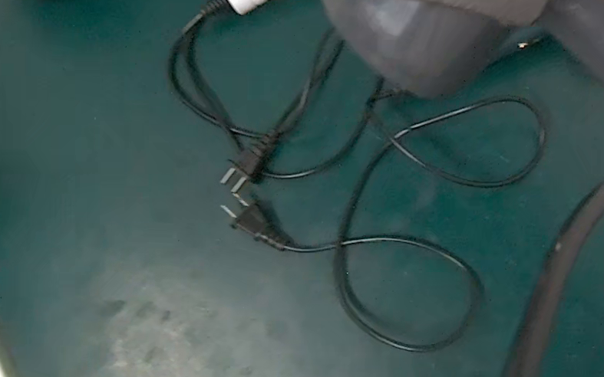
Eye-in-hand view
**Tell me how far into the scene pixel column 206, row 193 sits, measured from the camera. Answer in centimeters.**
approx. 50.1 centimeters

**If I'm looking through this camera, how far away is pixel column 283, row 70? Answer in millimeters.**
approx. 519 millimeters

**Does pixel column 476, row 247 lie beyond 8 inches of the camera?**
yes

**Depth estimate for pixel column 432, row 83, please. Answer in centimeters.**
approx. 18.3 centimeters

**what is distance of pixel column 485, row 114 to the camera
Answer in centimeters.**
approx. 45.9 centimeters

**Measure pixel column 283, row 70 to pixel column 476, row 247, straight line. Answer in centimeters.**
approx. 24.2 centimeters

